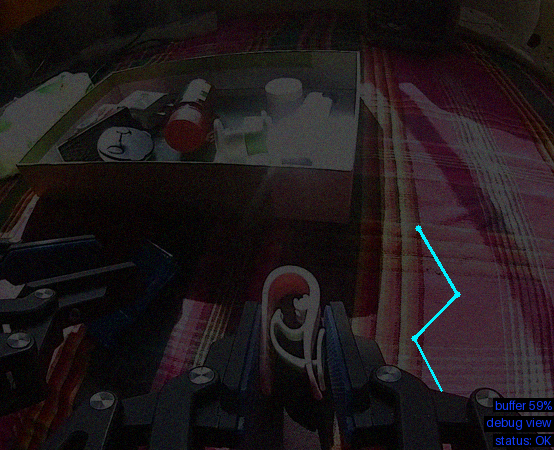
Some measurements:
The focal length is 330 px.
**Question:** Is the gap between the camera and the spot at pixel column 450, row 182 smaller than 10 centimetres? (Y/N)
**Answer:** N

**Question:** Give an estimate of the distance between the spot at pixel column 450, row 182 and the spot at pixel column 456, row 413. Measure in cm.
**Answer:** 14.6 centimetres

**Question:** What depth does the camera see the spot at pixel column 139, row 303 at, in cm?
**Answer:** 13.7 centimetres

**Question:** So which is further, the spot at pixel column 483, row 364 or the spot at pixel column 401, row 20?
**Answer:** The spot at pixel column 401, row 20

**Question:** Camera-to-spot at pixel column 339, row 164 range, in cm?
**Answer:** 19.3 centimetres

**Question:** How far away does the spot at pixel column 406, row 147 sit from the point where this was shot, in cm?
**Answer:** 20.1 centimetres

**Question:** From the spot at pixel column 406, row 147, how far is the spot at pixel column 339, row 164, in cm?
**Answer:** 5.1 centimetres

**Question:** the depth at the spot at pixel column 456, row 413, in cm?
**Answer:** 6.3 centimetres

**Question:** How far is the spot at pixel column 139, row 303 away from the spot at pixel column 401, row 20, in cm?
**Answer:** 37.1 centimetres

